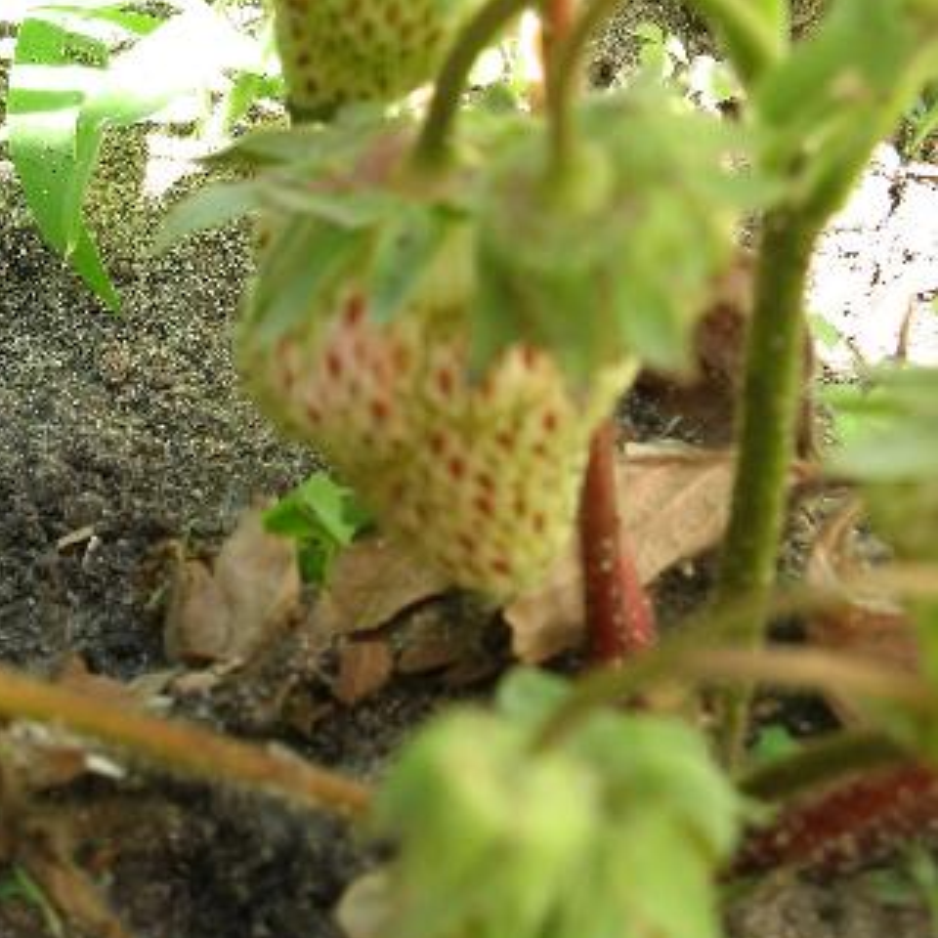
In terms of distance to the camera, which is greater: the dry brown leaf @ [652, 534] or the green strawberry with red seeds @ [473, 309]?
the dry brown leaf
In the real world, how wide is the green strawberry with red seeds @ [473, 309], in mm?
32 mm
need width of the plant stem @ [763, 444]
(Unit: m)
0.004 m
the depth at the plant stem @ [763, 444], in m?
0.235 m
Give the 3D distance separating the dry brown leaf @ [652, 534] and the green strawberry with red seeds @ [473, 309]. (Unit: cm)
7.5 cm
